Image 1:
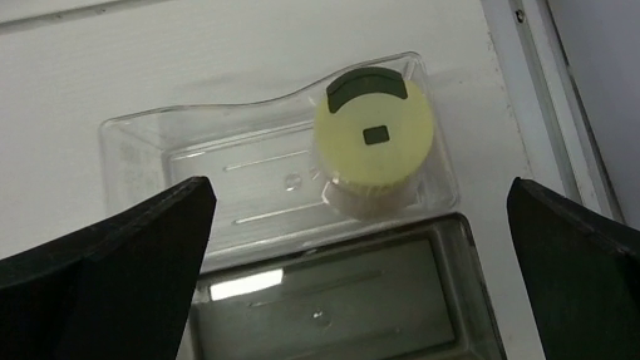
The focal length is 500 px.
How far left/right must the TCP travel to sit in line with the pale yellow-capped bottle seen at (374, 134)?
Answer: right: 0.6 centimetres
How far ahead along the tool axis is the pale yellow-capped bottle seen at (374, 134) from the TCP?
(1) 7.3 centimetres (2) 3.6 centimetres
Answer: 2
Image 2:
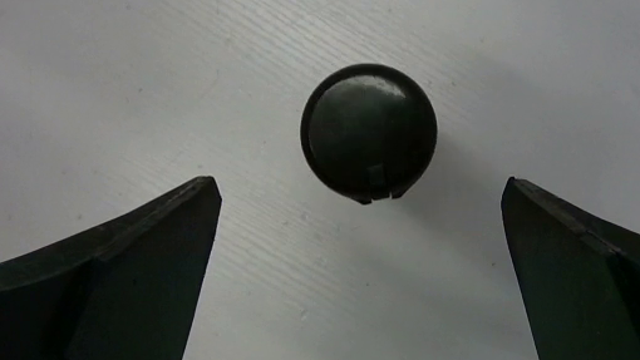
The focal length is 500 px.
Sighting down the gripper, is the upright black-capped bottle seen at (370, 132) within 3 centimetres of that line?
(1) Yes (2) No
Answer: 1
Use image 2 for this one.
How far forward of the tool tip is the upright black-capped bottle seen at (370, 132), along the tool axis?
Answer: 0.8 centimetres
